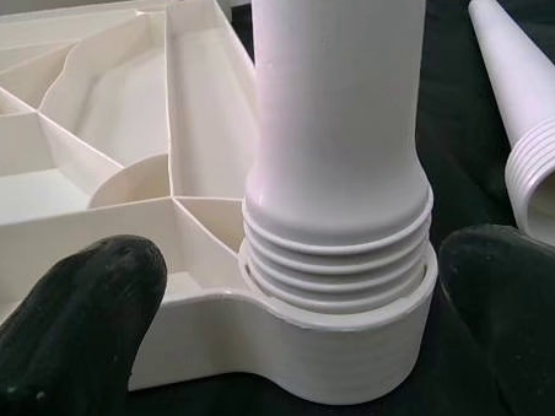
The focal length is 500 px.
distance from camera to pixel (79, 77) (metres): 0.377
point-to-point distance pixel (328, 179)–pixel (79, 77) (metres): 0.323
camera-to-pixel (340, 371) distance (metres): 0.138
